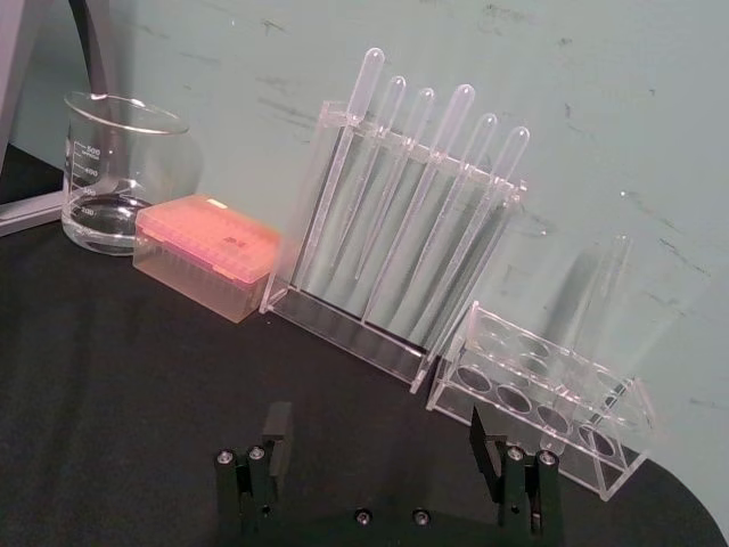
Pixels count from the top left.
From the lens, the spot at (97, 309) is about thirty-three centimetres away.
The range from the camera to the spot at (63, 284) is thirty-four centimetres.
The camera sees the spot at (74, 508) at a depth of twenty-one centimetres.
